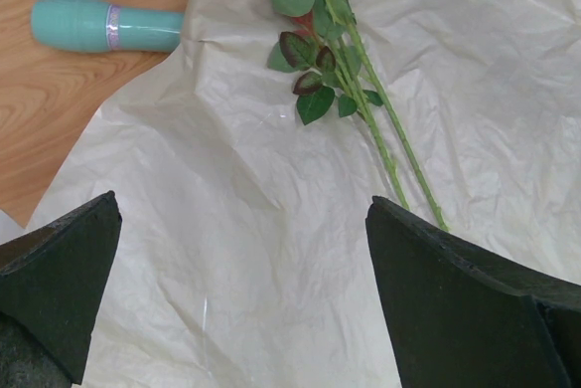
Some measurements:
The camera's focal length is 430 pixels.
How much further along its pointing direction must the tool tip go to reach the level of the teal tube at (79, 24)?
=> approx. 211 millimeters
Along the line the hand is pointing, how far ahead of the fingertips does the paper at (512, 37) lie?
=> approx. 245 millimeters
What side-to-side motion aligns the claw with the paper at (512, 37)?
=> 241 millimeters right
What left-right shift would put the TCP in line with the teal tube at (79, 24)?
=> 132 millimeters left
